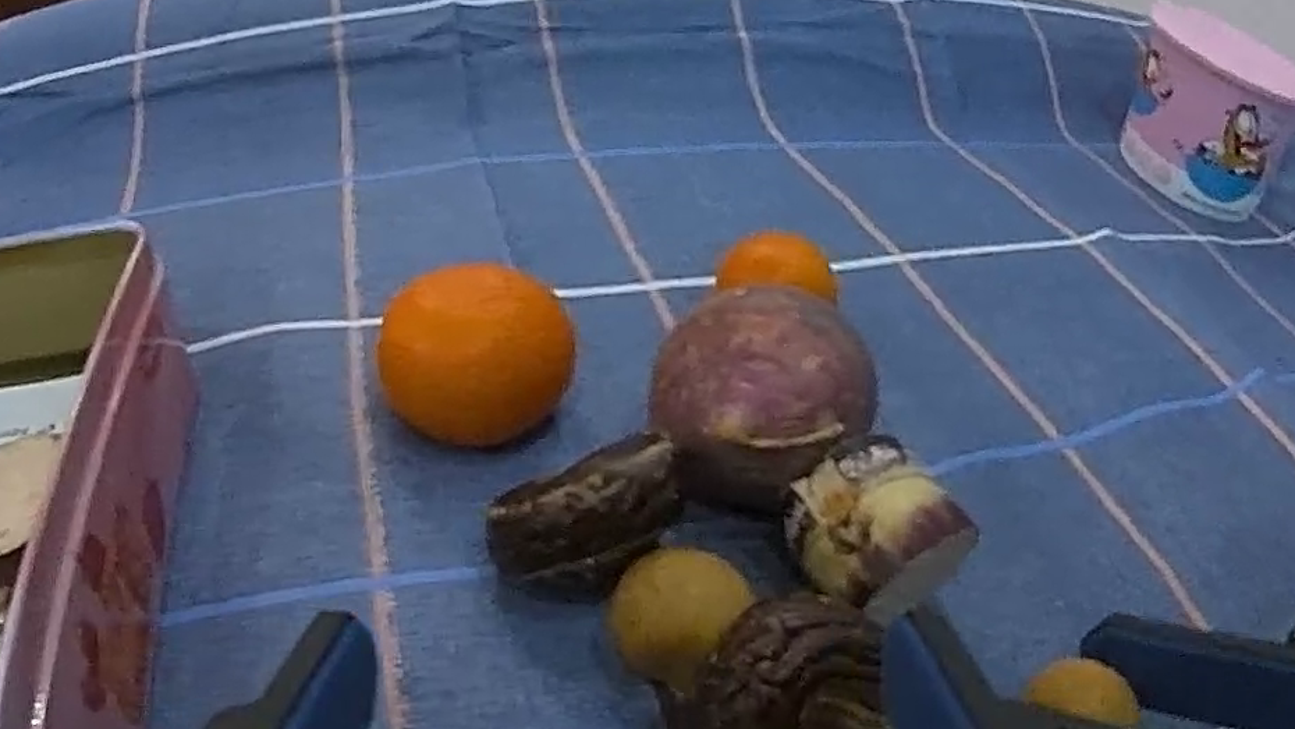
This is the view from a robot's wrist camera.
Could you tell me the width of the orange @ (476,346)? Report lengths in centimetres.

4.4 centimetres.

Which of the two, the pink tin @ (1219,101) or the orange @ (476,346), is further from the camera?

The pink tin.

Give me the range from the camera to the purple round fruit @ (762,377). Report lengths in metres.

0.164 metres.

